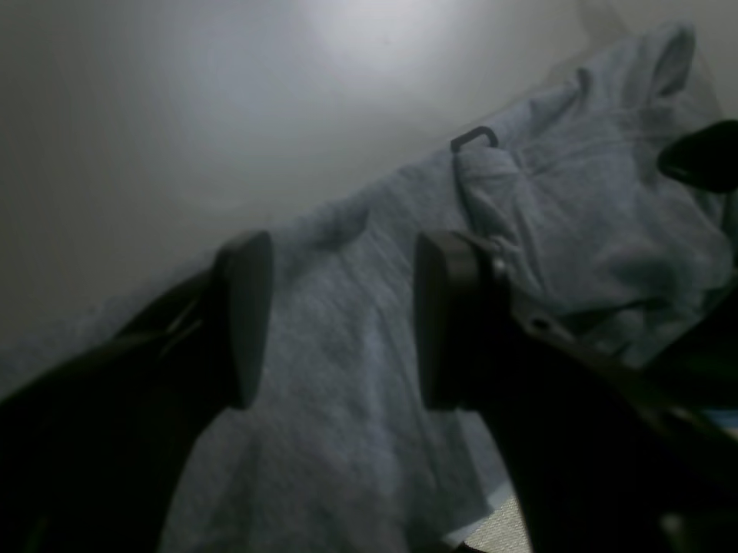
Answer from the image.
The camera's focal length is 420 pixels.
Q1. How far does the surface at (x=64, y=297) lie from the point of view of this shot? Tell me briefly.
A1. The surface at (x=64, y=297) appears at a camera distance of 17.2 cm.

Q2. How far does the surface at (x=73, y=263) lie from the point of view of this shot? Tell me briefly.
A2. The surface at (x=73, y=263) appears at a camera distance of 17.6 cm.

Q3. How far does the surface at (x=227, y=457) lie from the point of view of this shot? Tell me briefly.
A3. The surface at (x=227, y=457) appears at a camera distance of 18.1 cm.

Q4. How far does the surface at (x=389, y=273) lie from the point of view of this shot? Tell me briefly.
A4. The surface at (x=389, y=273) appears at a camera distance of 21.8 cm.

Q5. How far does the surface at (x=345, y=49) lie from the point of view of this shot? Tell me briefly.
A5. The surface at (x=345, y=49) appears at a camera distance of 24.5 cm.

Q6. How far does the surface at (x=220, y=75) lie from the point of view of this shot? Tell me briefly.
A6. The surface at (x=220, y=75) appears at a camera distance of 21.7 cm.

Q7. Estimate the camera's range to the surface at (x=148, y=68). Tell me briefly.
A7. The range from the camera to the surface at (x=148, y=68) is 20.6 cm.

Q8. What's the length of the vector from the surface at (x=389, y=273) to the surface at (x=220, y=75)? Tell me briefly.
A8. The surface at (x=389, y=273) and the surface at (x=220, y=75) are 13.7 cm apart.

